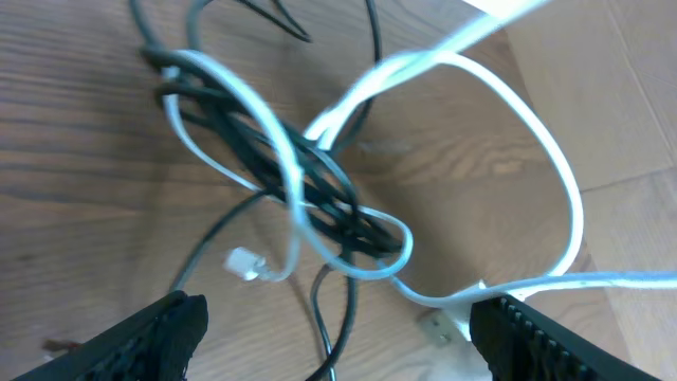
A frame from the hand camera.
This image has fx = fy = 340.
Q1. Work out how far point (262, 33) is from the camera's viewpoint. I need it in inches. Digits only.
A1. 13

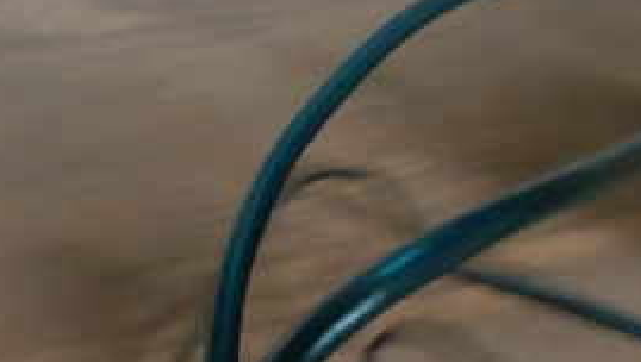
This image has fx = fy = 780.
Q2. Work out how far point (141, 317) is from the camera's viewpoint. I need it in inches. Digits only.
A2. 13

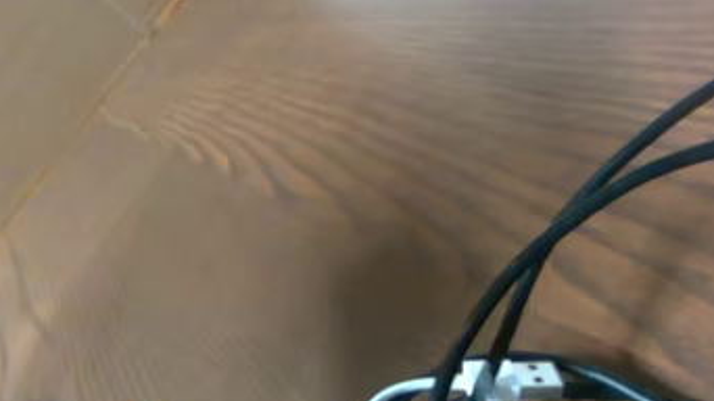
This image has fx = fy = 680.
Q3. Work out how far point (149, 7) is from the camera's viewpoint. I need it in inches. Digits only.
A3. 36

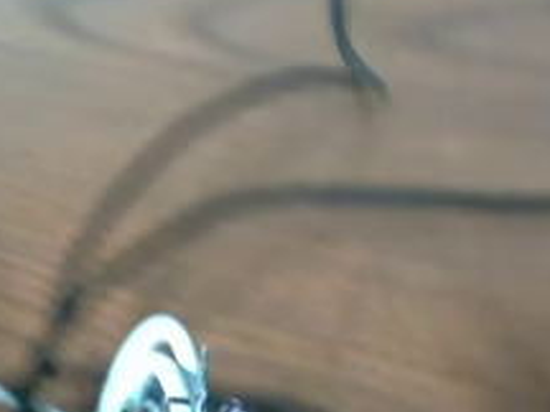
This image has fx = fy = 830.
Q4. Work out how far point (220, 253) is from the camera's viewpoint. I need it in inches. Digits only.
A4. 12

